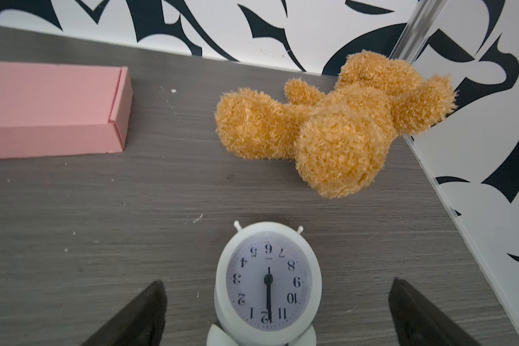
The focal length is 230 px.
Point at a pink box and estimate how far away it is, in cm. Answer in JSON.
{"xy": [42, 110], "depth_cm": 23.9}
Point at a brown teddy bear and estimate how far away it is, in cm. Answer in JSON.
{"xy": [337, 122], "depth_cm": 16.4}
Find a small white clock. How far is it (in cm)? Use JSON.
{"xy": [268, 290], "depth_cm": 18.5}
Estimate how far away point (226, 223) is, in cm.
24.6
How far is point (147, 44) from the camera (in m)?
0.449
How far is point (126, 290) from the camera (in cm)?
19.3
